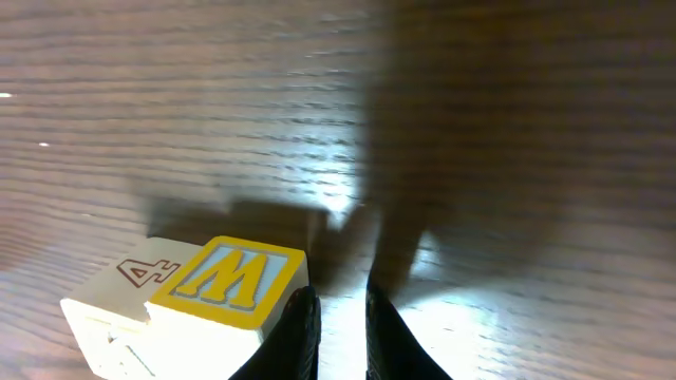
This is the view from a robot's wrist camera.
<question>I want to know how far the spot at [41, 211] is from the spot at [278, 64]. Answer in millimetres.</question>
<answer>Approximately 115 mm.</answer>
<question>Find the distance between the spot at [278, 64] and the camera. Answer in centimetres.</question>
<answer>Approximately 7.5 cm.</answer>
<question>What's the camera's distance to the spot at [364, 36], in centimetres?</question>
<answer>Approximately 6.7 cm.</answer>
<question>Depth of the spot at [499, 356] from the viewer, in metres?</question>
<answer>Approximately 0.090 m.</answer>
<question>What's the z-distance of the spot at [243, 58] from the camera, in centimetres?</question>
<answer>Approximately 7.7 cm.</answer>
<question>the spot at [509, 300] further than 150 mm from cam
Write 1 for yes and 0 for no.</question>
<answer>0</answer>
